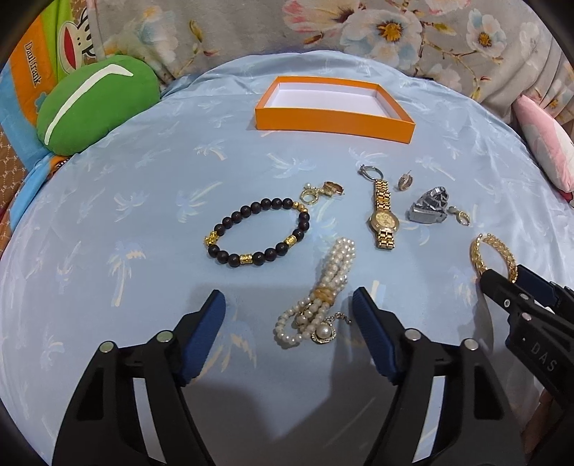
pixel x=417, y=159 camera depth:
8.8 in
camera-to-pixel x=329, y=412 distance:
3.2 in
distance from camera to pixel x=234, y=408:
3.3 in
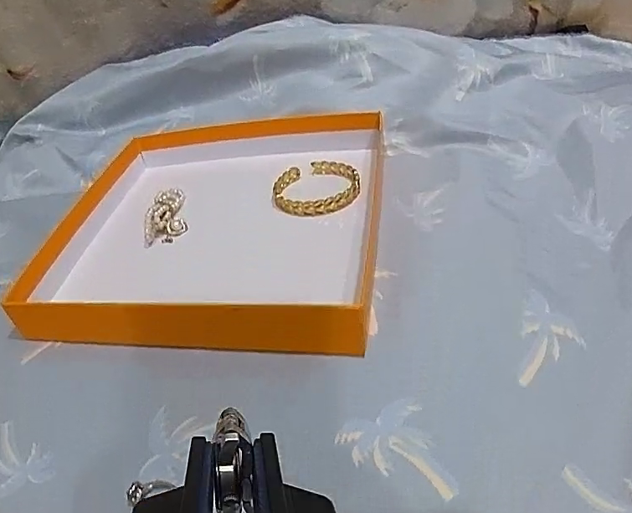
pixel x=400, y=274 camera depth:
11.0 in
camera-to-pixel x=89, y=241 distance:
13.7 in
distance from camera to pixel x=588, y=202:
12.0 in
